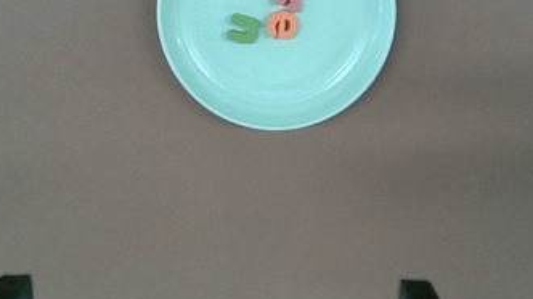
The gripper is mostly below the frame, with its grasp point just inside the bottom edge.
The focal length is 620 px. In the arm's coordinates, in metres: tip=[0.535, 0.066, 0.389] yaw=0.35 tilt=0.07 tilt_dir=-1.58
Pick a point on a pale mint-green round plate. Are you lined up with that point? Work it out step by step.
Pale mint-green round plate: at (270, 84)
Going straight down, the gripper lands at: (256, 55)
Error right in the image: about 0.013 m
Error up in the image: about -0.026 m
Image right, in the arm's axes = (cos(yaw), sin(yaw)) = (cos(0.35), sin(0.35)) = (0.939, 0.343)
Image up, in the arm's axes = (-sin(yaw), cos(yaw)) = (-0.343, 0.939)
Move = error right * image right + error up * image up = 0.013 * (0.939, 0.343) + (-0.026) * (-0.343, 0.939) = (0.021, -0.020) m
New position = tip + move = (0.535, 0.066) + (0.021, -0.020) = (0.556, 0.046) m
Length of the move = sqrt(0.021^2 + (-0.020)^2) = 0.029 m
Lined up (within 0.02 m)? 0.029 >= 0.02, so no
